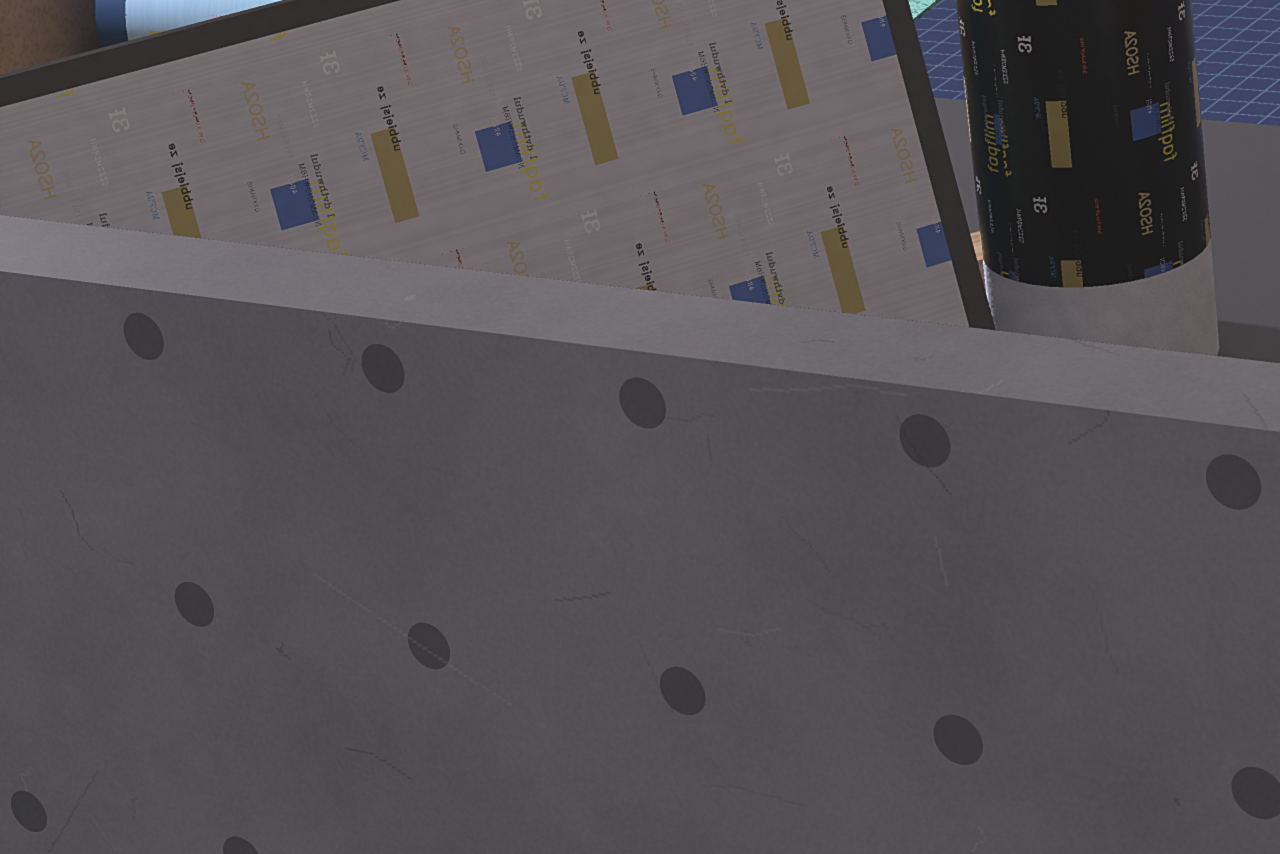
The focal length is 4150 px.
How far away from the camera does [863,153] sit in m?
1.289

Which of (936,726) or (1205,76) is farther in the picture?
(1205,76)

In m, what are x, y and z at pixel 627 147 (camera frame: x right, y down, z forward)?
(-0.004, -0.085, 1.259)

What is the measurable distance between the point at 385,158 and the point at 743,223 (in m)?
0.117

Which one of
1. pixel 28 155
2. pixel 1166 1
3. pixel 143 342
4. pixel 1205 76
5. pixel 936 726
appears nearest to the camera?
pixel 936 726

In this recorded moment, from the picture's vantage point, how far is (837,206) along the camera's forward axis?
50.61 inches

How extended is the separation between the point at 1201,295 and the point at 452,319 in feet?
2.635

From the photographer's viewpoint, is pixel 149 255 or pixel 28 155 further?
pixel 28 155

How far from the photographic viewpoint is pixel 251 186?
1.214 metres

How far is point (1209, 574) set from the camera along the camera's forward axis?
538mm

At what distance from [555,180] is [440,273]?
0.639 m

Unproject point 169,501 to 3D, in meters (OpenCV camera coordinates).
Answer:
(-0.072, 0.011, 0.639)

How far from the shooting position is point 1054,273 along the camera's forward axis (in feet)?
4.438

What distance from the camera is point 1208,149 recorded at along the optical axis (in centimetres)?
157.0

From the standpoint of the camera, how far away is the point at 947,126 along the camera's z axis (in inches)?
64.24

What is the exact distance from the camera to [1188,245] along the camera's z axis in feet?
4.456

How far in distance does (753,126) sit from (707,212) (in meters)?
0.031

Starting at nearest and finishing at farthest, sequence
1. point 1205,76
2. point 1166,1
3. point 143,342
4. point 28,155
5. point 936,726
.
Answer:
point 936,726
point 143,342
point 28,155
point 1166,1
point 1205,76

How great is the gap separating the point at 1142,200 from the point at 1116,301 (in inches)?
1.38

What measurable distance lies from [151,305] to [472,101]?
24.47 inches

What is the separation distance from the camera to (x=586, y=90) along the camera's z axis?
125.4 centimetres

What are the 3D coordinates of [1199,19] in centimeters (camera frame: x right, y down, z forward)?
(59.3, -43.2, 440.4)

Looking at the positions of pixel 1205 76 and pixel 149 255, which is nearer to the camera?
pixel 149 255
